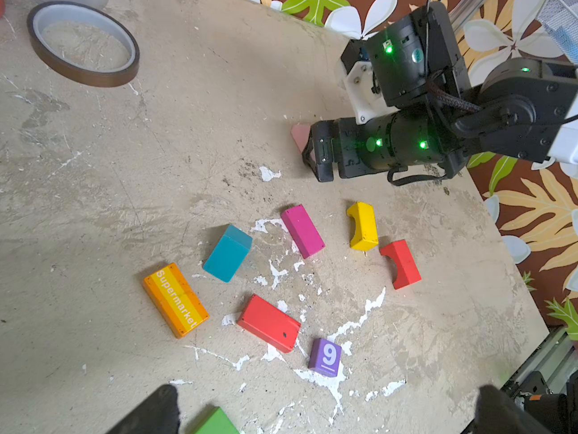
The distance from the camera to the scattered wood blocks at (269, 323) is 301 mm.
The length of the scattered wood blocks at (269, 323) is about 61 mm.
